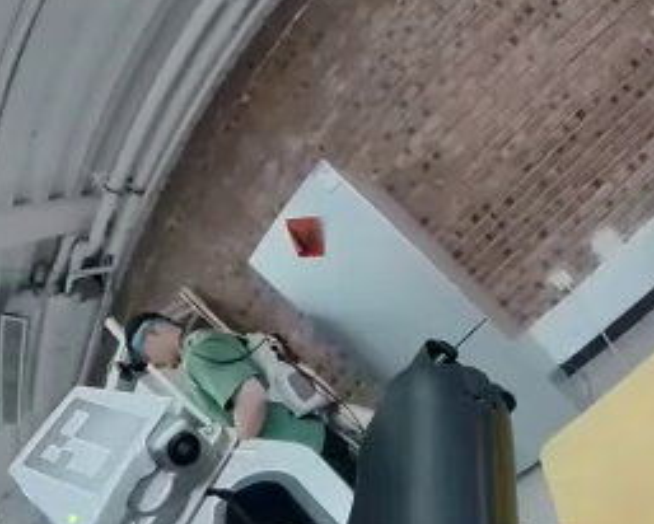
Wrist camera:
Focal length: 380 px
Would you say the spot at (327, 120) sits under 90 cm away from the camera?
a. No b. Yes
a

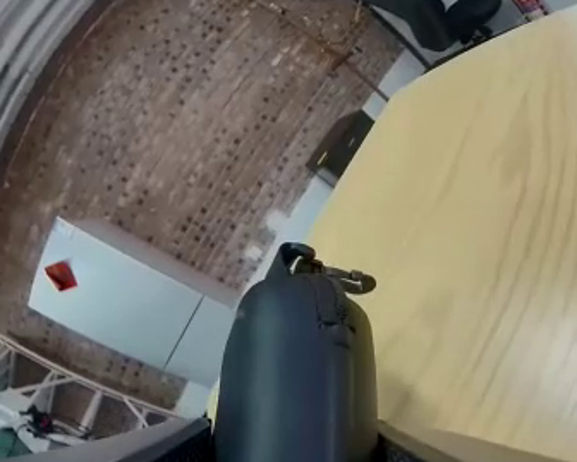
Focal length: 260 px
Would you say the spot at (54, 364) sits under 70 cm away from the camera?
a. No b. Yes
a

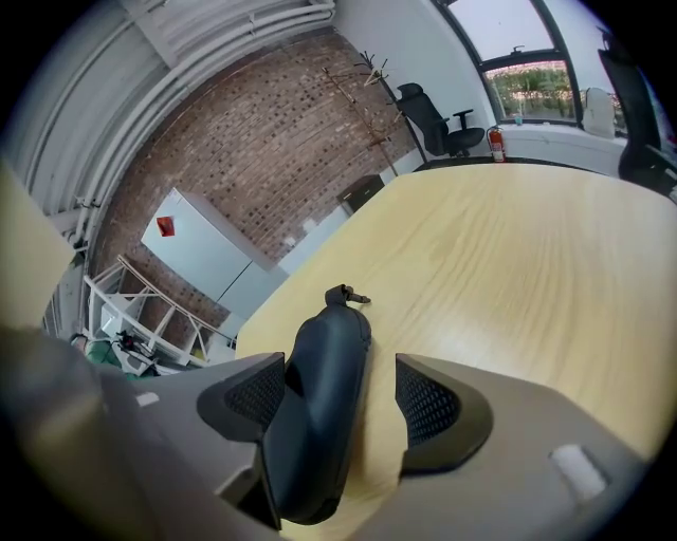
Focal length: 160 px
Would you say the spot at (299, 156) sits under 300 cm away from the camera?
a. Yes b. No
a

